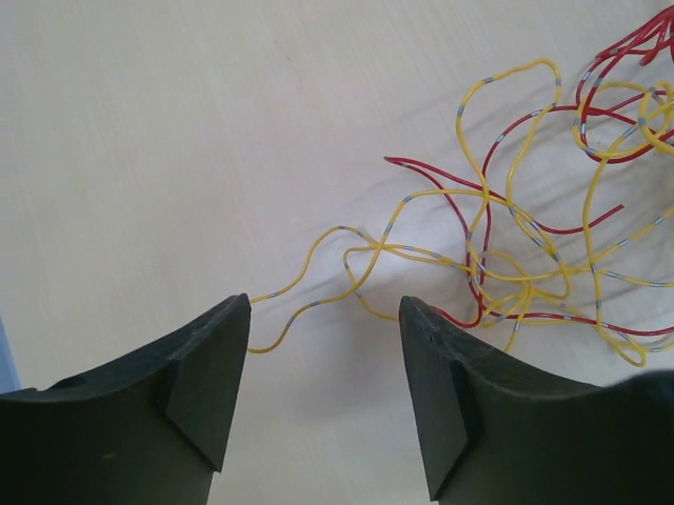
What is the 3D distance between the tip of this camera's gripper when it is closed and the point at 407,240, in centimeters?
6.2

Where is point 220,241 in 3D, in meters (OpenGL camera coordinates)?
(-0.065, 0.009, -0.224)

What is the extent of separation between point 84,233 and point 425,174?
21.1 cm

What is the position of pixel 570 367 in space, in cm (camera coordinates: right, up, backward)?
(9.7, -4.6, -17.1)

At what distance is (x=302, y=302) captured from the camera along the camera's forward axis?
20.9cm

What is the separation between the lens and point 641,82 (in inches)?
6.36

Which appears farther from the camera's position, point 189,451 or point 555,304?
point 555,304

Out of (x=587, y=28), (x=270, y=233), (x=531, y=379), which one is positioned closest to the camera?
(x=531, y=379)

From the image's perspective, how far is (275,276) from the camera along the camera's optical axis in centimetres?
21.4

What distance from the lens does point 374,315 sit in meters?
0.198

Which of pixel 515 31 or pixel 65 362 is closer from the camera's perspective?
pixel 515 31

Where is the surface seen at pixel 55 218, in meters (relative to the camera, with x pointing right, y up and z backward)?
(-0.184, 0.026, -0.263)

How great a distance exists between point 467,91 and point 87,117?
224 millimetres

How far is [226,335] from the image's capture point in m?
0.118

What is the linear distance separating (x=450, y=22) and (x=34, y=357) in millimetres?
320

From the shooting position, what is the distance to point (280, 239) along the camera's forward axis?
0.697ft

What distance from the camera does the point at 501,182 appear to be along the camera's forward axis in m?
0.179

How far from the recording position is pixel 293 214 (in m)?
0.210

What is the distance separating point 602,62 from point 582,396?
177 millimetres

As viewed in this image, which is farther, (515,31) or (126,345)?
(126,345)

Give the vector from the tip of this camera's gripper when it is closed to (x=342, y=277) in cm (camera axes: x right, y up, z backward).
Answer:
(0.7, 0.7, -5.3)

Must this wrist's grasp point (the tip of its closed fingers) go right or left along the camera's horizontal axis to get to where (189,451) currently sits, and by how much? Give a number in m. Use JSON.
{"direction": "left", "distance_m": 0.027}

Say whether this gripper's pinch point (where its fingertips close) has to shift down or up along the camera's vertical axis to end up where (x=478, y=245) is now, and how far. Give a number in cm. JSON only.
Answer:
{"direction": "up", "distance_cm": 2.2}

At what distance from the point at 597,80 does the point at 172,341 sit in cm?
18.5

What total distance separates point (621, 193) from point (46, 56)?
33.4 cm

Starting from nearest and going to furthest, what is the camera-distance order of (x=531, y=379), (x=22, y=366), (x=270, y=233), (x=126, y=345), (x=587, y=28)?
(x=531, y=379) → (x=587, y=28) → (x=270, y=233) → (x=126, y=345) → (x=22, y=366)

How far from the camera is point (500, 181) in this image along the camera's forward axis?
179 millimetres
